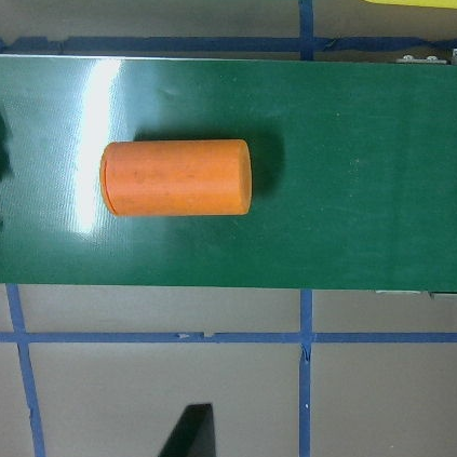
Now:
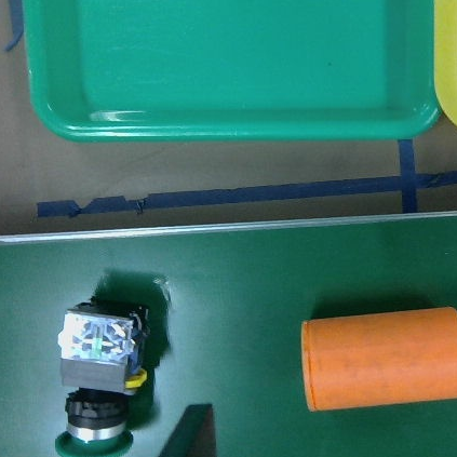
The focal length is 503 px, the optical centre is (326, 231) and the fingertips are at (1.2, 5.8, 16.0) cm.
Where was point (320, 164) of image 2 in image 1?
[226, 20]
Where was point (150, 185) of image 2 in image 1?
[71, 28]
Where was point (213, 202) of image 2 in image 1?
[127, 48]
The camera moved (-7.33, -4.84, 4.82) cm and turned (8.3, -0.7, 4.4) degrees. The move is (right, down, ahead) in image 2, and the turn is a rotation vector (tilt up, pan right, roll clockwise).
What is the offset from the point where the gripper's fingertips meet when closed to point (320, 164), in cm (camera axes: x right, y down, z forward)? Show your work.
In image 1: (226, 20)
Lens distortion: small
Corrected for the turn = (226, 20) rotated by (-8.3, 0.7, -4.4) degrees = (224, 109)
Disparity in x = 224 − 320 = -96 px
Pixels from centre = 224 − 326 = -102 px
Depth = (focal length × move right − pixels from centre × move ahead) ÷ disparity = (503 × (-7.33) − (-102) × 4.82) ÷ (-96) = (-3686.99 − (-491.64)) ÷ (-96) = -3195.35 ÷ (-96) = 33.3 cm
Right of the camera = (x − centre x) × depth ÷ focal length = (320 − 326) × 33.3 ÷ 503 = -0.4 cm
Down from the camera = (y − centre y) × depth ÷ focal length = (164 − 231) × 33.3 ÷ 503 = -4.4 cm
From the fingertips = (right, down, depth) − fingertips = (-0.4, -4.4, 33.3) − (1.2, 5.8, 16.0) = (-1.6, -10.2, 17.3) cm
Is that point where the fingertips would close? no
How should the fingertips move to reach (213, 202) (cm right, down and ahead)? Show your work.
In image 1: (127, 48)
Lens distortion: small
Corrected for the turn = (127, 48) rotated by (-8.3, 0.7, -4.4) degrees = (131, 142)
Disparity in x = 131 − 213 = -82 px
Pixels from centre = 131 − 326 = -195 px
Depth = (focal length × move right − pixels from centre × move ahead) ÷ disparity = (503 × (-7.33) − (-195) × 4.82) ÷ (-82) = (-3686.99 − (-939.9)) ÷ (-82) = -2747.09 ÷ (-82) = 33.5 cm
Right of the camera = (x − centre x) × depth ÷ focal length = (213 − 326) × 33.5 ÷ 503 = -7.5 cm
Down from the camera = (y − centre y) × depth ÷ focal length = (202 − 231) × 33.5 ÷ 503 = -1.9 cm
From the fingertips = (right, down, depth) − fingertips = (-7.5, -1.9, 33.5) − (1.2, 5.8, 16.0) = (-8.7, -7.7, 17.5) cm
Is that point where the fingertips would close? no
